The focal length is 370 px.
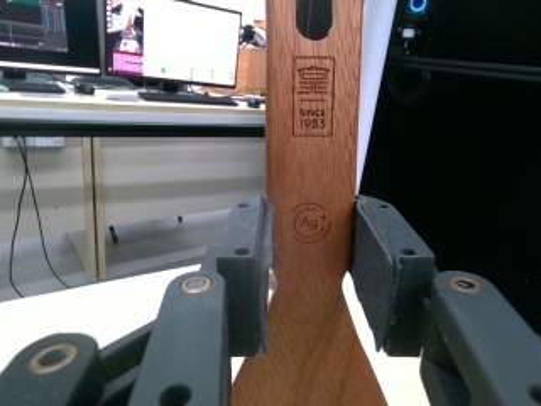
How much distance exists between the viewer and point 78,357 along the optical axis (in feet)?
0.178

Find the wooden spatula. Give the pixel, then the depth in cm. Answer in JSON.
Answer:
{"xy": [310, 193], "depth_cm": 8.9}

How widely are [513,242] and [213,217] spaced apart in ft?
5.140

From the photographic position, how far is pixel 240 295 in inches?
2.85

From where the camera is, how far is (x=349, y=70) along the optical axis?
0.289 ft

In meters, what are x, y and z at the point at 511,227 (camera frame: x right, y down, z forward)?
(0.766, 0.078, 1.146)

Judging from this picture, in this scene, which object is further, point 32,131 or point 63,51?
point 63,51

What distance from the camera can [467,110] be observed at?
1.212m

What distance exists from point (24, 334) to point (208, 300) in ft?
1.437

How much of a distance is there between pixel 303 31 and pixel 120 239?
75.27 inches

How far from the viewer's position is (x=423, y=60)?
121.5cm

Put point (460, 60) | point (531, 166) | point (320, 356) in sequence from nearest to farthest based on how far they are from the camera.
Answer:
1. point (320, 356)
2. point (531, 166)
3. point (460, 60)

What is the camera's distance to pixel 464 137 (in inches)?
48.72

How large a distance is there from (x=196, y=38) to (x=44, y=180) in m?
0.890

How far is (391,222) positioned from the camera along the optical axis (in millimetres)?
86

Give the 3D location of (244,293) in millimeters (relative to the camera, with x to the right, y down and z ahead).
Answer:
(-5, 18, 72)

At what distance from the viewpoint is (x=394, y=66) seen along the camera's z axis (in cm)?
132.5

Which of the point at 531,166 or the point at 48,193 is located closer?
the point at 531,166
